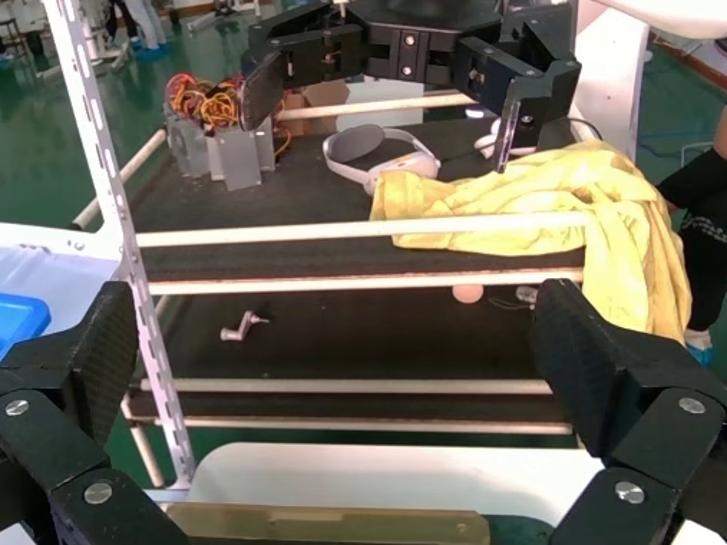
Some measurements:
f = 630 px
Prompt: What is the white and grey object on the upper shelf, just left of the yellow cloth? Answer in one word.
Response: Headphones

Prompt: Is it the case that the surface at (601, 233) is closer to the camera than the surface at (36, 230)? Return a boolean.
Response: False

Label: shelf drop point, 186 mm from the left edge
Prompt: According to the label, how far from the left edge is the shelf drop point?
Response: 186 mm

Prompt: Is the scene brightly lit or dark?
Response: Brightly lit

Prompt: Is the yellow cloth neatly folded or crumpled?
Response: Crumpled

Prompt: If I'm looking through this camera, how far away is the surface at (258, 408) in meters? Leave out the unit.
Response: 1.51

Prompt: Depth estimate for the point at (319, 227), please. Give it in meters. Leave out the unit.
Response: 1.24

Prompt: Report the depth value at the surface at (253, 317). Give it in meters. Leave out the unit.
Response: 1.76

